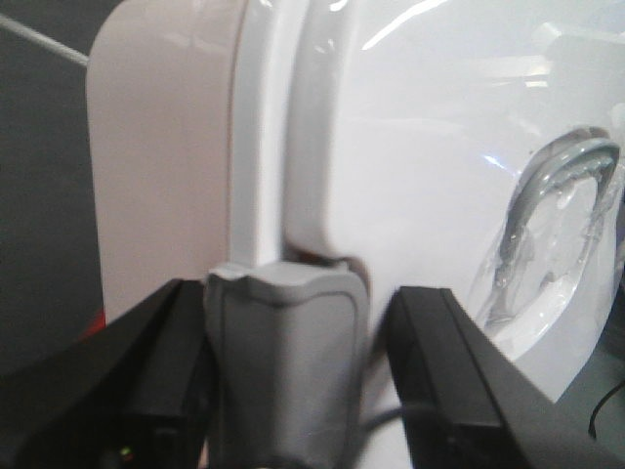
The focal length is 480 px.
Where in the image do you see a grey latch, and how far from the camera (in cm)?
(282, 362), 9.0 cm

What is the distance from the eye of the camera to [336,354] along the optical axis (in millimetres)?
97

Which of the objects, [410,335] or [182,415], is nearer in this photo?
[182,415]

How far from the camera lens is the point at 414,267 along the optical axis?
12.4cm

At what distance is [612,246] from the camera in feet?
1.036

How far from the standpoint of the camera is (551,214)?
0.198 m

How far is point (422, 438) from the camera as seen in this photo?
0.084 metres

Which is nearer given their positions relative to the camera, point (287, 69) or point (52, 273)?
point (287, 69)

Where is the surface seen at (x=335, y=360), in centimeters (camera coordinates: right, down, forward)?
(0.7, 3.0, 9.8)

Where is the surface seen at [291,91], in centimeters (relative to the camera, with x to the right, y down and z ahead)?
(-0.2, -2.3, 9.1)

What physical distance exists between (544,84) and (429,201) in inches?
2.65

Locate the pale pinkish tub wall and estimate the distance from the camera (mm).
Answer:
(155, 146), 109 mm

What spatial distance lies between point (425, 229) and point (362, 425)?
0.052 meters

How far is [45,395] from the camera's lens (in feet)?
0.215

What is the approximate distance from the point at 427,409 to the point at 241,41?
72 millimetres

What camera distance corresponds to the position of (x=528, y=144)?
0.530ft

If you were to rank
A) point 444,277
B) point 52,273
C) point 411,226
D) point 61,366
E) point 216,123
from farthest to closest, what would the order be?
1. point 52,273
2. point 444,277
3. point 411,226
4. point 216,123
5. point 61,366

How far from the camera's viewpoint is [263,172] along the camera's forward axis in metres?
0.094

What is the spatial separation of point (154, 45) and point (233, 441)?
0.085m
